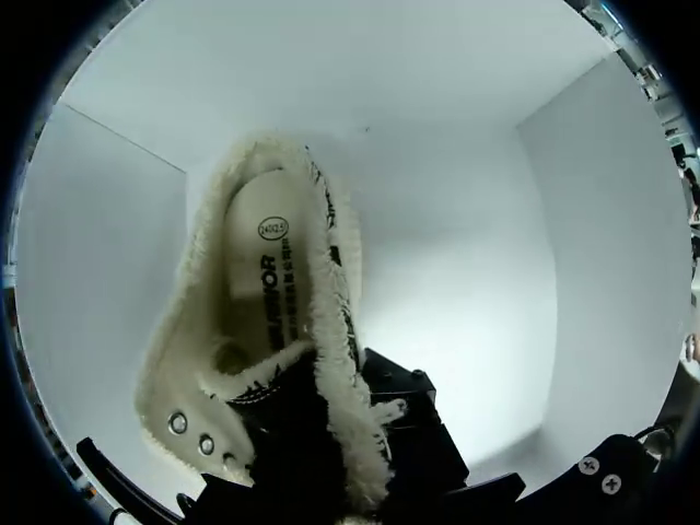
Operator: What's the z-distance of the point at column 351, row 85 from the camera?
Robot: Approximately 3.9 inches.
Operator: Tell me the distance from the viewpoint to the point at column 476, row 415.
Robot: Approximately 5.7 inches.
Operator: Can you see whether the point at column 477, row 333 or the point at column 350, row 91 is farther from the camera?
Robot: The point at column 477, row 333.
Operator: What distance separates the point at column 366, row 307 from the camera?
Robot: Approximately 5.5 inches.
Operator: I need to know: is the point at column 441, row 242 over 10 inches from the camera?
Robot: No.
Operator: In this photo, does the point at column 356, row 195 lie less than 4 inches from the point the shot was taken from?
Robot: No.
